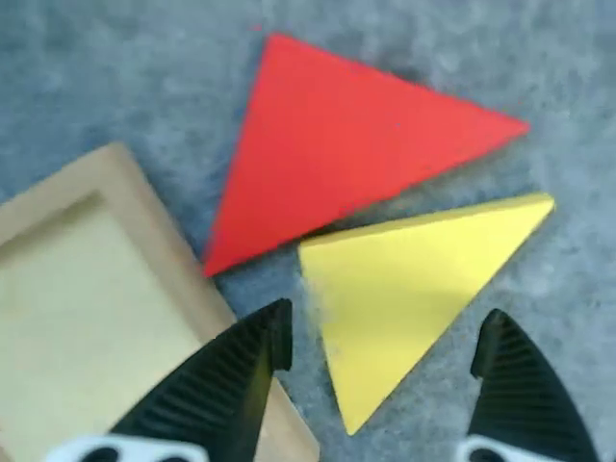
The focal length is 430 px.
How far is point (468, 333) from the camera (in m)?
0.14
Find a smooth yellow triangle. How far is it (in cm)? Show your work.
Location: (392, 283)
Endpoints: (353, 230), (453, 318)
Apparent span = sqrt((453 - 353)^2 + (318 - 230)^2) = 133 px
Physical span ≈ 3.8 cm
Distance = focal length * physical span / apparent span = 430 * 3.8 / 133 = 12.3 cm
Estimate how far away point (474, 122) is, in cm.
10.6
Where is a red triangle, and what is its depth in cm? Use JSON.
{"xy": [339, 134], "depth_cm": 11.0}
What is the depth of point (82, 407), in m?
0.15
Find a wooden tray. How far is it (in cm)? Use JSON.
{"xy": [108, 302], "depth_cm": 13.9}
